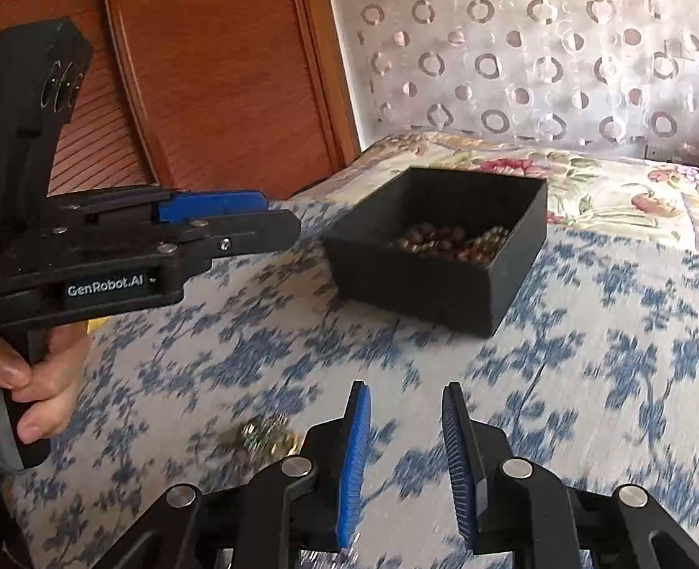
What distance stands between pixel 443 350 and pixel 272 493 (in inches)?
6.91

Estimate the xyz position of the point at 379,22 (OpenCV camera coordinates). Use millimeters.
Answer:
(117, -1535, 1860)

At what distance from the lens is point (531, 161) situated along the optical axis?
1127 millimetres

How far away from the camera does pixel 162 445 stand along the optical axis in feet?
0.728

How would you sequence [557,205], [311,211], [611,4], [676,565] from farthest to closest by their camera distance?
[611,4] > [557,205] > [311,211] > [676,565]

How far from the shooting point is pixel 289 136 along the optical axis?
1.247 m

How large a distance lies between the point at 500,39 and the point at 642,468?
2.095 metres

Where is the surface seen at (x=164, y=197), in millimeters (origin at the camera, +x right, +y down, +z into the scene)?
(-98, -45, 181)

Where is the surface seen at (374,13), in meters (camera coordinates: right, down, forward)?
(0.084, -1.589, 1.838)

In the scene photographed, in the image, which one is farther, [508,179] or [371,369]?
[508,179]

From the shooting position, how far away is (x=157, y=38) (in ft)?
2.483

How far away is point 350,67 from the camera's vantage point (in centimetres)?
213.8

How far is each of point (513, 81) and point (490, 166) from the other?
94.1 centimetres

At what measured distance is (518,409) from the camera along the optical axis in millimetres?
178

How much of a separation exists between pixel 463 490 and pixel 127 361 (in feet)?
1.097

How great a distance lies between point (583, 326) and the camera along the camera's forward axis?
0.207 m

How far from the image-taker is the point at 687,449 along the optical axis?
0.120 meters

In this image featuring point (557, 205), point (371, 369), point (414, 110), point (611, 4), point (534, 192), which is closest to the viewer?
point (371, 369)

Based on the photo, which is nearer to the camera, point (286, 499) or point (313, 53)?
point (286, 499)

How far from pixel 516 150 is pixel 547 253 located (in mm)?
1135

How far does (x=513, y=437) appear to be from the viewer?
0.166 meters

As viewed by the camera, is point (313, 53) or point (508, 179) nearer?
point (508, 179)

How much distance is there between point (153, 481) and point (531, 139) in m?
2.178
